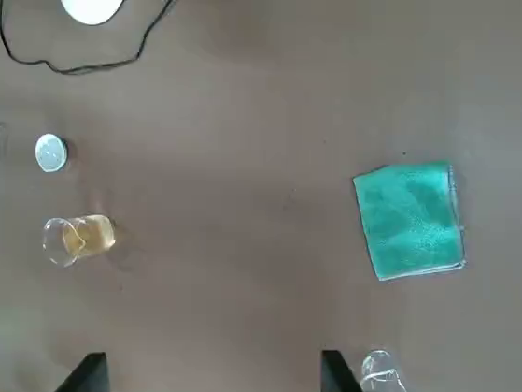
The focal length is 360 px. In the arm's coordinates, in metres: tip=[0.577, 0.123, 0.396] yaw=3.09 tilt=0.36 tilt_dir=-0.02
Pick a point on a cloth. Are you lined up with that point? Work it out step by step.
Cloth: pixel (411, 221)
Where the gripper would land: (329, 230)
Offset right in the image: about 0.105 m
Offset up in the image: about 0.018 m
Image right, in the arm's axes = (cos(yaw), sin(yaw)) = (cos(3.09), sin(3.09)) = (-0.999, 0.052)
Image up, in the arm's axes = (-sin(yaw), cos(yaw)) = (-0.052, -0.999)
Move = offset right * image right + offset up * image up = 0.105 * (-0.999, 0.052) + 0.018 * (-0.052, -0.999) = (-0.106, -0.013) m
New position = tip + move = (0.577, 0.123) + (-0.106, -0.013) = (0.471, 0.110) m
Length of the move = sqrt((-0.106)^2 + (-0.013)^2) = 0.107 m
Lined up (within 0.02 m)? 0.107 >= 0.02, so no
